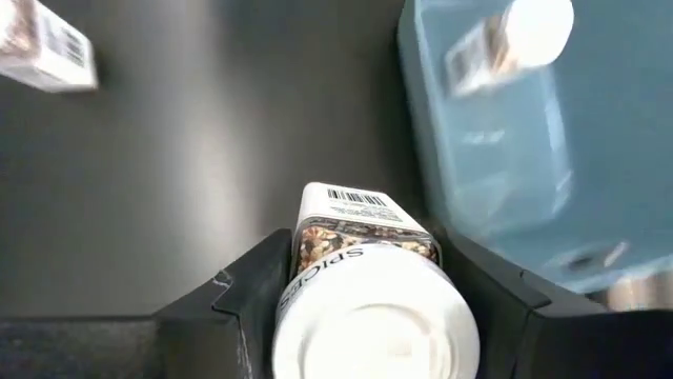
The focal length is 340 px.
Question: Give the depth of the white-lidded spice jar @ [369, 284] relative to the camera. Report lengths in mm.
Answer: 70 millimeters

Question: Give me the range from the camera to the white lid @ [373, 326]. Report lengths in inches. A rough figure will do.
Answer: 3 inches

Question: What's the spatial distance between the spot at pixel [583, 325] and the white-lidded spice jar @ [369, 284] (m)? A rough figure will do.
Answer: 0.04 meters

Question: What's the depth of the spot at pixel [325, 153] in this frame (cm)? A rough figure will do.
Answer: 32 centimeters

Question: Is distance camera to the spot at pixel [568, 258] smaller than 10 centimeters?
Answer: No

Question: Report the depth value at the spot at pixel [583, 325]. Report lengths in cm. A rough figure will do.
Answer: 5 centimeters

